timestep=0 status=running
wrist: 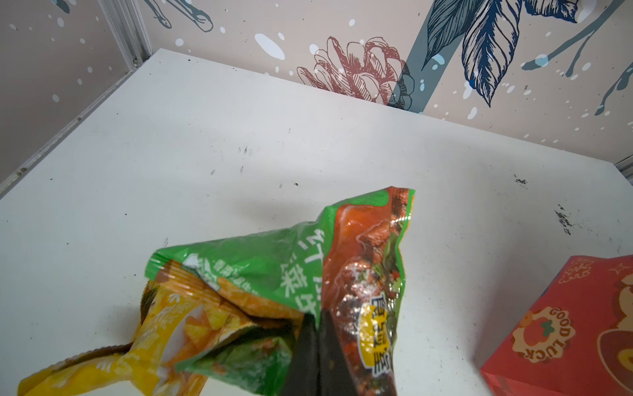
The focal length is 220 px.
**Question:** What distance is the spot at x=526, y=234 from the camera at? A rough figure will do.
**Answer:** Around 15 in.

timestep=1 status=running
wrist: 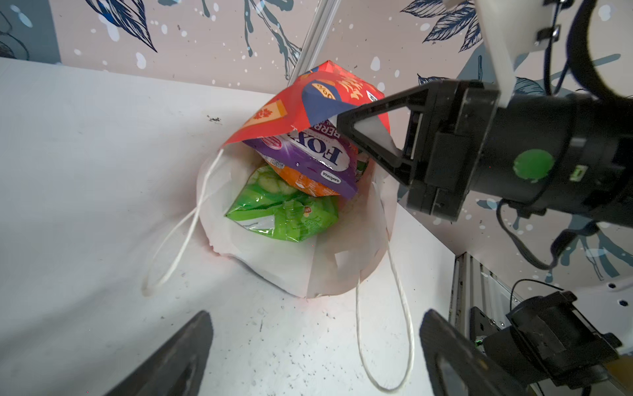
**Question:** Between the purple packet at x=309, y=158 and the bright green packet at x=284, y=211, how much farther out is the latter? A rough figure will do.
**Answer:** Around 3 in.

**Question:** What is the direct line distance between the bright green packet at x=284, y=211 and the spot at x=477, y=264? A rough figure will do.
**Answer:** Around 23 in.

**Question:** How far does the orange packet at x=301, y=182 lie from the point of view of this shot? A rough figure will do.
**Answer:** Around 10 in.

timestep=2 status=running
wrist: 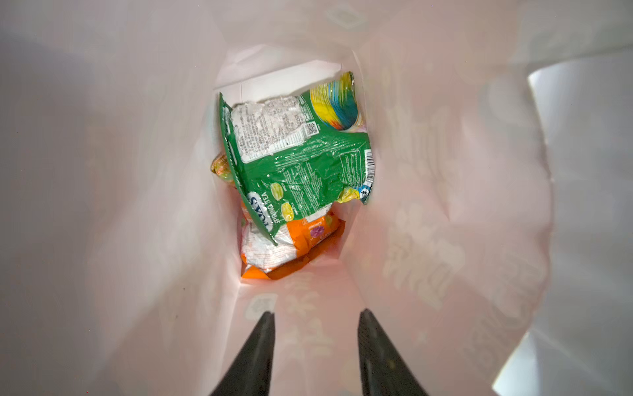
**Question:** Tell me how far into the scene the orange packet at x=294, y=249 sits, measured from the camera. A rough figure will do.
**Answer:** Around 10 in.

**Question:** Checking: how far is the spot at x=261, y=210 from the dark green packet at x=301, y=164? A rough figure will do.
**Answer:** Around 2 in.

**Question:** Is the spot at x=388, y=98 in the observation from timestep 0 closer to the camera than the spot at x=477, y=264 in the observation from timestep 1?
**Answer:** Yep.

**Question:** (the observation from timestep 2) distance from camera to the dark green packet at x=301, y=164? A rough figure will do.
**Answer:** Around 9 in.

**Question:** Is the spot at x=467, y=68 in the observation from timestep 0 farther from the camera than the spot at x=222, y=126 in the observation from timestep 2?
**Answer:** Yep.

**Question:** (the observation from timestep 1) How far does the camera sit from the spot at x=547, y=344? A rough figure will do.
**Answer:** Around 11 in.

